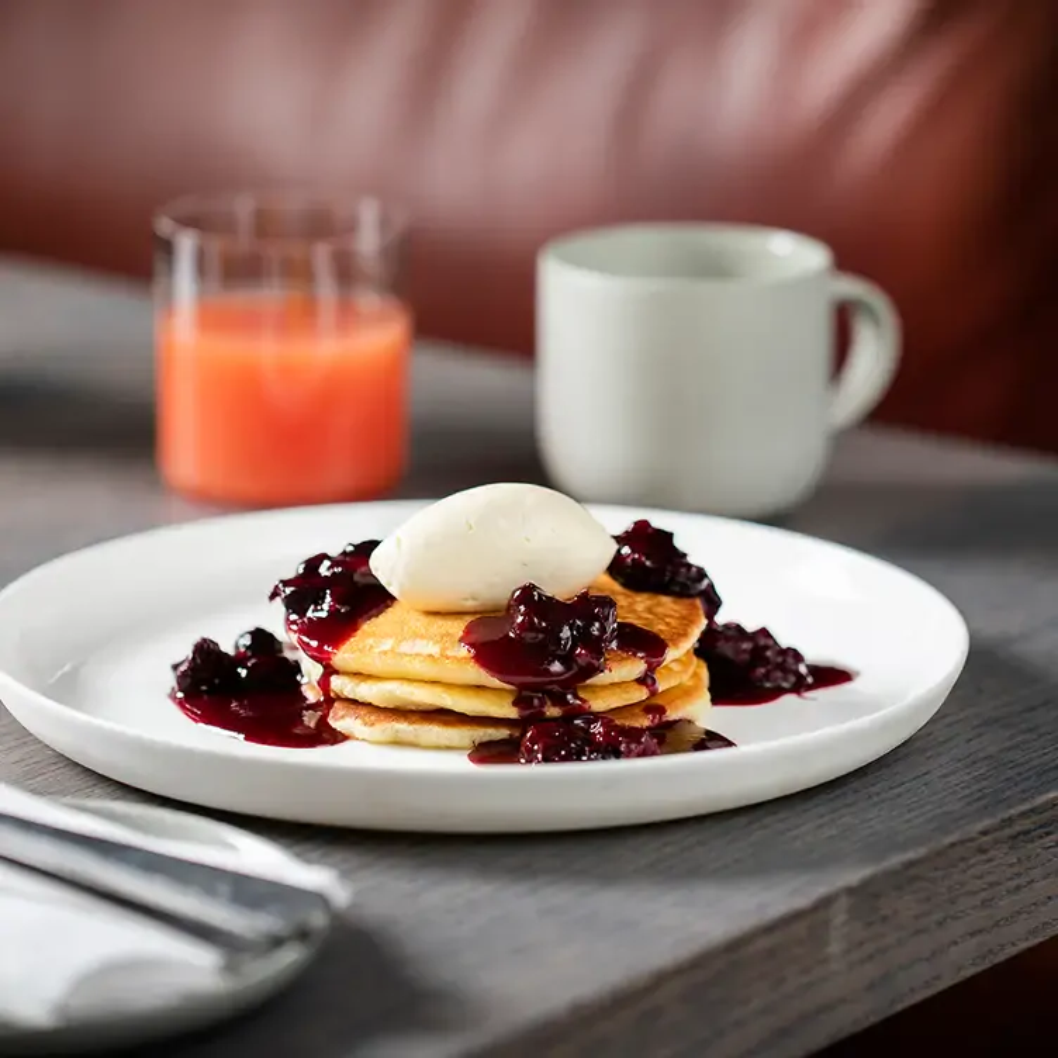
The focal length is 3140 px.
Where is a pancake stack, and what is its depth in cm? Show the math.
Location: (479, 706)
Endpoints: (329, 690), (704, 664)
Span in the image = √((704 - 329)² + (690 - 664)²) = 376 px
Actual span ≈ 9.5 cm
Distance = focal length × actual span / span in the image = 3140 × 9.5 / 376 = 79.3 cm
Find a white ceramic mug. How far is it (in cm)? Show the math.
Location: (699, 365)
Endpoints: (536, 370), (899, 353)
Span in the image = √((899 - 536)² + (370 - 353)²) = 363 px
Actual span ≈ 12.0 cm
Distance = focal length × actual span / span in the image = 3140 × 12.0 / 363 = 103.8 cm
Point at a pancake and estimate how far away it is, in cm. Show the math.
Location: (497, 728)
Endpoints: (339, 730), (708, 702)
Span in the image = √((708 - 339)² + (730 - 702)²) = 370 px
Actual span ≈ 9.3 cm
Distance = focal length × actual span / span in the image = 3140 × 9.3 / 370 = 78.9 cm
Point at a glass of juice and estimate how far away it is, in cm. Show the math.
Location: (282, 348)
Endpoints: (276, 196), (284, 505)
Span in the image = √((284 - 276)² + (505 - 196)²) = 309 px
Actual span ≈ 10.5 cm
Distance = focal length × actual span / span in the image = 3140 × 10.5 / 309 = 106.7 cm
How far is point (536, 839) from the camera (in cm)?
74.7
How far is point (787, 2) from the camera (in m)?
1.417
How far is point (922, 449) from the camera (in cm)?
115.8
